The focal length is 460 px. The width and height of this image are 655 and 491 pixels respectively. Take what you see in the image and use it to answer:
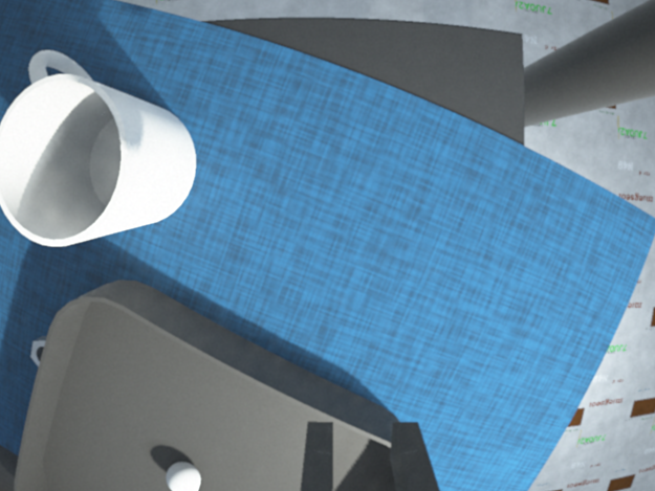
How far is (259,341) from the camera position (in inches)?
12.33

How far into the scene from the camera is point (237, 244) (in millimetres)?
303

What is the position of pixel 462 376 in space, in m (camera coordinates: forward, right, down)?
(0.315, 0.099, 0.096)

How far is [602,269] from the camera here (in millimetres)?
303

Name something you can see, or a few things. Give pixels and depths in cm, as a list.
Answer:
- bulb (183, 480): 30.2 cm
- mug (82, 157): 28.0 cm
- bin (182, 409): 31.9 cm

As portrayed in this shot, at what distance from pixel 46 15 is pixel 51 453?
0.373m

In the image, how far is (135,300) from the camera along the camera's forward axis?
27.4cm

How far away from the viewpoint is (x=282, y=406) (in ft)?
1.040

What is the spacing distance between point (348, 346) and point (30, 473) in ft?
1.008

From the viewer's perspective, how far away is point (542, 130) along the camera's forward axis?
1.180 meters

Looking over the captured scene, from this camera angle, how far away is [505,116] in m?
0.291

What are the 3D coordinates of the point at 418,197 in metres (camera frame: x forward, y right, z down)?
(0.298, 0.060, -0.032)

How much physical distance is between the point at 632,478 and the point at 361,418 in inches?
70.37

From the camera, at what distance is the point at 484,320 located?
1.015 ft

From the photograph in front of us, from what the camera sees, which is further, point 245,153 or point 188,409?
point 188,409

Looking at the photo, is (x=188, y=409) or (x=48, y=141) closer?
(x=48, y=141)

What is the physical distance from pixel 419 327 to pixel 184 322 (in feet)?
0.523
